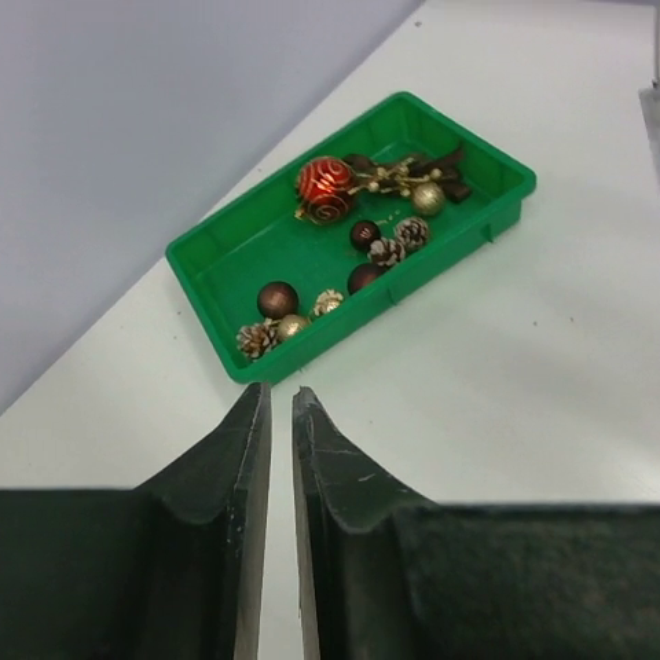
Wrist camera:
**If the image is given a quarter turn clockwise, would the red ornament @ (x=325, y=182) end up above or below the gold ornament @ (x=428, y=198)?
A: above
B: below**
A

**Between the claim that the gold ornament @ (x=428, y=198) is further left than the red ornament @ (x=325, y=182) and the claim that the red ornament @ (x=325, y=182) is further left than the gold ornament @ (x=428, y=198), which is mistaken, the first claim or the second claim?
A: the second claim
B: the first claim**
B

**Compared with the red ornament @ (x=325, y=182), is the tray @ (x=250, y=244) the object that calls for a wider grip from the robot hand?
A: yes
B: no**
A

